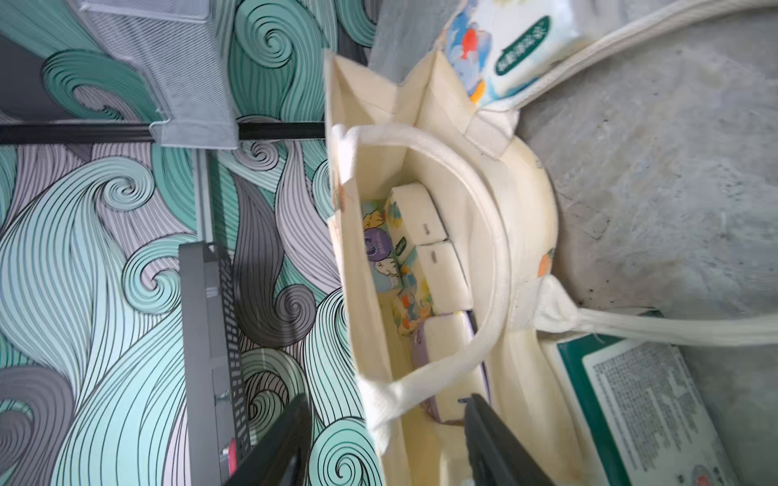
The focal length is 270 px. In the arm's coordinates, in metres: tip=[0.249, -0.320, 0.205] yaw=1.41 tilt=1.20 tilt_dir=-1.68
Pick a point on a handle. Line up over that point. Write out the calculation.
Handle: at (387, 399)
Where the gripper would land: (706, 273)
Offset right in the picture ≈ -0.028 m
Offset up in the picture ≈ -0.045 m
Picture right, in the arm's axes = (cos(yaw), sin(yaw)) = (cos(1.41), sin(1.41)) = (0.160, 0.987)
Picture up, in the arm's axes = (-sin(yaw), cos(yaw)) = (-0.987, 0.160)
Move = offset right * picture right + offset up * picture up = -0.028 * (0.160, 0.987) + (-0.045) * (-0.987, 0.160) = (0.040, -0.035) m
Goal = tip + move = (0.249, -0.320) + (0.040, -0.035) = (0.289, -0.355) m
Distance to move = sqrt(0.040^2 + (-0.035)^2) = 0.053 m
Lined up before the move (within 0.02 m)? 0.053 >= 0.02, so no
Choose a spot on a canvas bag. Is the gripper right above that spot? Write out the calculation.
Canvas bag: at (458, 135)
Where the gripper would land: (706, 273)
Offset right in the picture ≈ -0.173 m
Offset up in the picture ≈ 0.050 m
Picture right, in the arm's axes = (cos(yaw), sin(yaw)) = (cos(1.41), sin(1.41)) = (0.160, 0.987)
Picture up, in the arm's axes = (-sin(yaw), cos(yaw)) = (-0.987, 0.160)
Move = offset right * picture right + offset up * picture up = -0.173 * (0.160, 0.987) + 0.050 * (-0.987, 0.160) = (-0.077, -0.163) m
Goal = tip + move = (0.249, -0.320) + (-0.077, -0.163) = (0.172, -0.483) m
Distance to move = sqrt((-0.077)^2 + (-0.163)^2) = 0.180 m
Lined up (within 0.02 m)? 0.180 >= 0.02, so no
